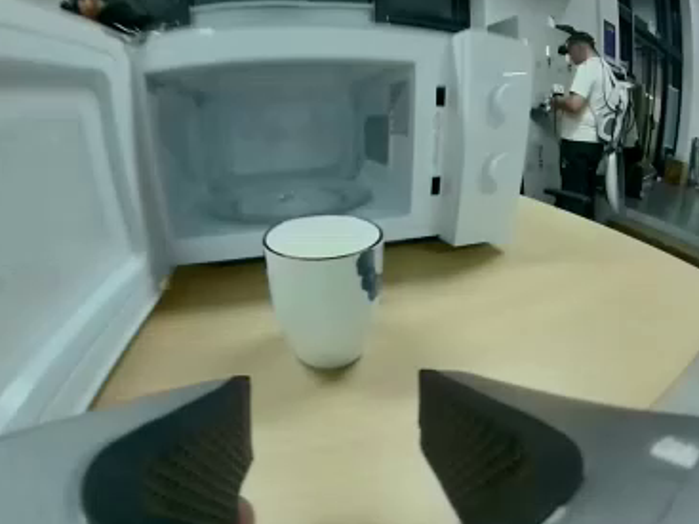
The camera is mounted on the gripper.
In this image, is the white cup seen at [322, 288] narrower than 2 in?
no
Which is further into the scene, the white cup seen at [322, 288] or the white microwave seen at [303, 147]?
Depth comparison of the white cup seen at [322, 288] and the white microwave seen at [303, 147]: the farther is the white microwave.
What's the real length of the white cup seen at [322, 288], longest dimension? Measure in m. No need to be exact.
The actual length of the white cup seen at [322, 288] is close to 0.12 m.
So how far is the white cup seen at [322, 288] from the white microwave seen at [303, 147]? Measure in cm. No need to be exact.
The white microwave seen at [303, 147] lies at a distance from the white cup seen at [322, 288] of about 43 cm.
